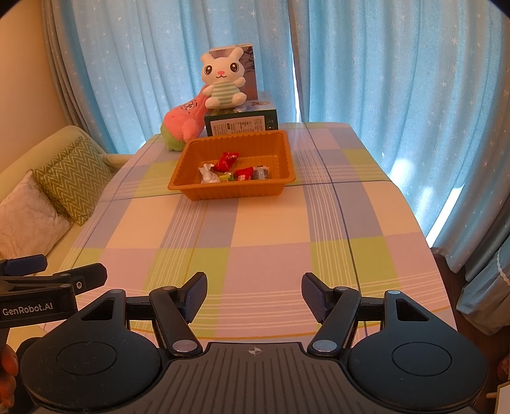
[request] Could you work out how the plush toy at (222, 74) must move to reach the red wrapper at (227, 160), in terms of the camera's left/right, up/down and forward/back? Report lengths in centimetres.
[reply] 2 centimetres to the right, 24 centimetres down and 4 centimetres forward
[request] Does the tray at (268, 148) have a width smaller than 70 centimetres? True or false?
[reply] True
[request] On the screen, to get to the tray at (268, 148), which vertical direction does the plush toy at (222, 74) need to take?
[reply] Down
